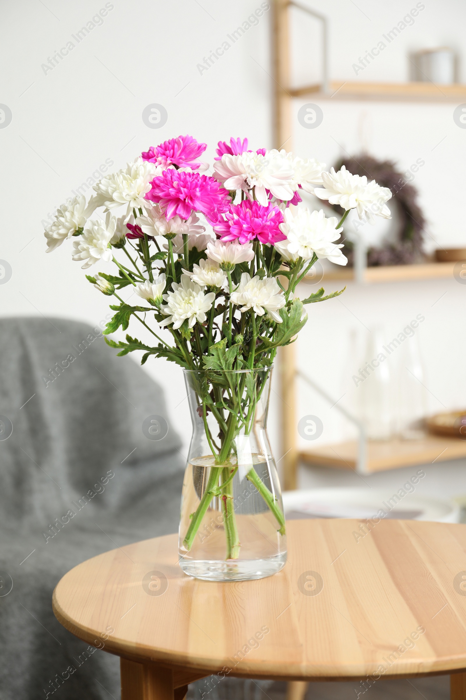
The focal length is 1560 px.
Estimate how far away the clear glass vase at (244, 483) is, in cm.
145.7
